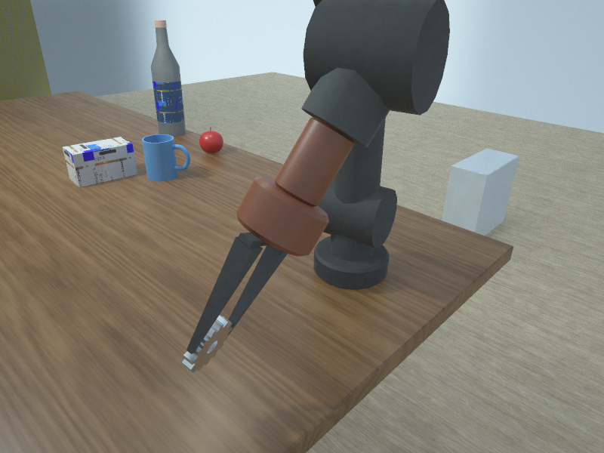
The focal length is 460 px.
Q: Say which is nearer to the lens: the gear at pixel (208, 345) or the mug at pixel (162, 157).
A: the gear
Q: How far back from the lens is the bottle at pixel (167, 85)?
A: 123.3 cm
Q: what is distance of the box at pixel (100, 161) to the camera
A: 96.7 cm
Q: Measure how much further back the spot at pixel (145, 118) is relative to the spot at pixel (354, 258).
A: 82.0 cm
Q: Measure the bottle at pixel (167, 85) to the mug at pixel (162, 157), straight line.
A: 35.1 cm
Q: The spot at pixel (466, 197) or the spot at pixel (220, 228): which one is farther away from the camera?
A: the spot at pixel (466, 197)
Q: Say the depth of the spot at pixel (71, 114).
A: 149.7 cm
